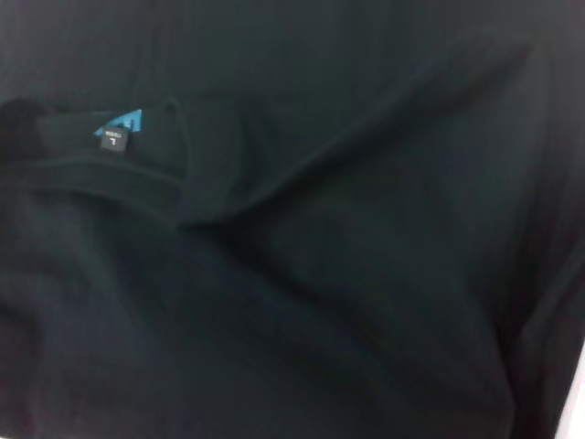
- how far apart point x=422, y=48 and the shirt @ x=366, y=230
Use metres. No need to be exact.
- roughly 0.10 m
- 0.2 m: is the shirt @ x=366, y=230 farther than that from the camera? (yes/no)
- yes
- Of point x=56, y=244 and point x=491, y=345, which lies nearer to the camera?
- point x=491, y=345
- depth of point x=422, y=48 relative to point x=526, y=328, how much more
Use metres. No need to be exact.
- roughly 0.05 m
- does point x=238, y=40 sit further than 0.2 m away from the lens
(yes/no)
- yes
- Using depth, how far is point x=238, y=40 from point x=491, y=345? Use metres. No need to be exact.
- roughly 0.21 m
